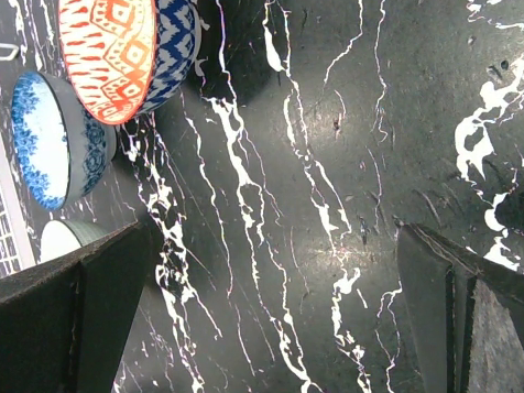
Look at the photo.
Is the bowl at (128, 17) rightward of where the gripper currently is?
Answer: no
How far must I push the gripper forward so the fingertips line up with the bowl at (128, 17)? Tell me briefly.
Answer: About 0.202m.
